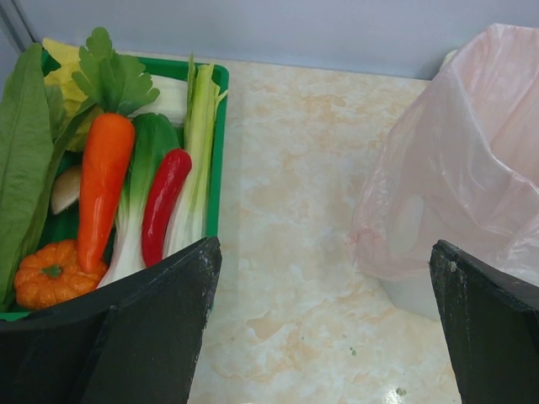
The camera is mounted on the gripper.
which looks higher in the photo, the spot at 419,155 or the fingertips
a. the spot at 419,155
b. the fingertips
a

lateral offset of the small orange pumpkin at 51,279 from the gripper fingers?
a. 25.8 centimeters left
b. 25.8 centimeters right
a

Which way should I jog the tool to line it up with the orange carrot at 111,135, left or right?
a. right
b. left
b

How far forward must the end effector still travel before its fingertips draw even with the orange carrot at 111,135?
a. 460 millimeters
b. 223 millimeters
b

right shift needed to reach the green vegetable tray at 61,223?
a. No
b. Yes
a

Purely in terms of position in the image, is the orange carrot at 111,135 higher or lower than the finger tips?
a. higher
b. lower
a

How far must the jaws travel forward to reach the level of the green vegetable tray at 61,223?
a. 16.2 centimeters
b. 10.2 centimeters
a

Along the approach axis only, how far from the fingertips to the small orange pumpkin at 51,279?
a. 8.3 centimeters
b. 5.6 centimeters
a

